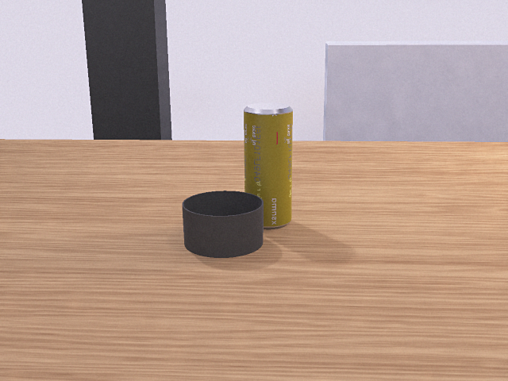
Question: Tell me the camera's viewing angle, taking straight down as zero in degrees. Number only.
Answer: 73

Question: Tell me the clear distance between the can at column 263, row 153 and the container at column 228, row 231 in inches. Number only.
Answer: 0.3

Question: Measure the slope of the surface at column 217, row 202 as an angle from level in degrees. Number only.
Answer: 90

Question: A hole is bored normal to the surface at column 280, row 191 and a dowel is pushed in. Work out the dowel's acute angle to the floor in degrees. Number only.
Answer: 0

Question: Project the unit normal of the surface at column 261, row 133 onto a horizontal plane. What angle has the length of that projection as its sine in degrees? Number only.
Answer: 90

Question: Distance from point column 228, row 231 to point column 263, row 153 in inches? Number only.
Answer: 4.0

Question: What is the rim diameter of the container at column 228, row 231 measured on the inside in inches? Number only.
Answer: 3.2

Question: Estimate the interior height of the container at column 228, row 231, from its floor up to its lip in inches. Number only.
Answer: 1.4

